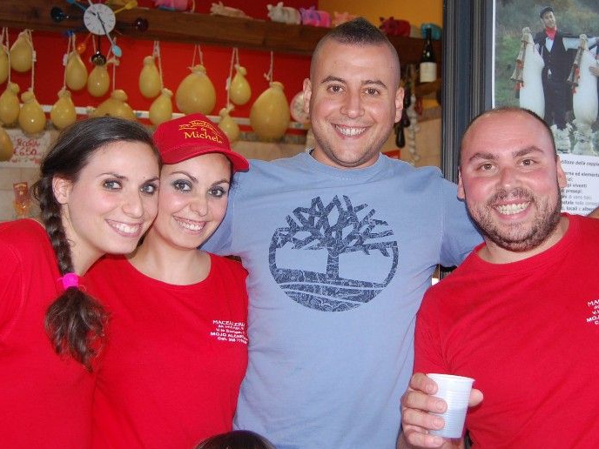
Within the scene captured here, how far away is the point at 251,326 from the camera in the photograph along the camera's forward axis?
216 centimetres

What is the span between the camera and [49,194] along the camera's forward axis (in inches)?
77.9

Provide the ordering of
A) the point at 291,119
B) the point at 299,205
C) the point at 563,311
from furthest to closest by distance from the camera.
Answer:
the point at 291,119 → the point at 299,205 → the point at 563,311

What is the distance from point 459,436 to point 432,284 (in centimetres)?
69

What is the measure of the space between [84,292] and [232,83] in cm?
425

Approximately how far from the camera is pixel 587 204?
8.58ft

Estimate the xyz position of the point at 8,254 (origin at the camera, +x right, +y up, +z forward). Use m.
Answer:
(-0.68, -0.07, 1.75)

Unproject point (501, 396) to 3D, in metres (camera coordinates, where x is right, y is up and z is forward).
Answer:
(0.50, -0.43, 1.82)

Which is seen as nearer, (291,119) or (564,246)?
(564,246)

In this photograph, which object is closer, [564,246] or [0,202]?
[564,246]

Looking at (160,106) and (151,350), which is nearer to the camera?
(151,350)

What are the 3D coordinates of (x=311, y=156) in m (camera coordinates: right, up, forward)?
(0.04, 0.22, 2.34)

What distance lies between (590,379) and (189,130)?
1.27 meters

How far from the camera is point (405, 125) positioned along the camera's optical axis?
19.0 ft

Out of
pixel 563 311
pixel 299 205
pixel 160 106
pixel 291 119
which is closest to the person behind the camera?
pixel 563 311

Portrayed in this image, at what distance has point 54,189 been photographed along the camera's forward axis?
77.5 inches

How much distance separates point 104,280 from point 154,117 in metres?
3.50

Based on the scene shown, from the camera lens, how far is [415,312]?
211cm

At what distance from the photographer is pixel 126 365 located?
1981 mm

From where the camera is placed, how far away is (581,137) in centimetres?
262

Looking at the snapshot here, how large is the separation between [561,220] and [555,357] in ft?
1.42

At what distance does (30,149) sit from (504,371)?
5.56 m

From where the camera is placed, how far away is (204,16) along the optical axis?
5041mm
